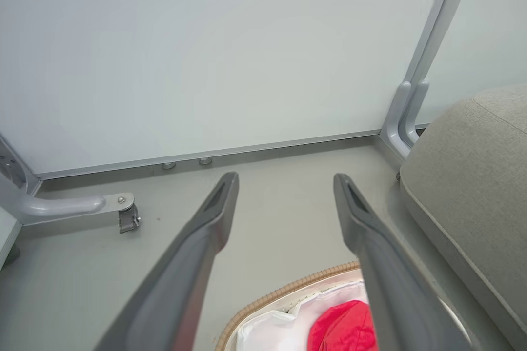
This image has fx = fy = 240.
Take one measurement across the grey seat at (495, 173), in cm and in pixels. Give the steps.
Actual size ~ 40.9 cm
Edge pixels: (495, 89), (495, 323)
Size in pixels = 323 - 89 = 234 px
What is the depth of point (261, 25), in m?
0.460
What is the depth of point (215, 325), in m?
0.417
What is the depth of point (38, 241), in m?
0.500
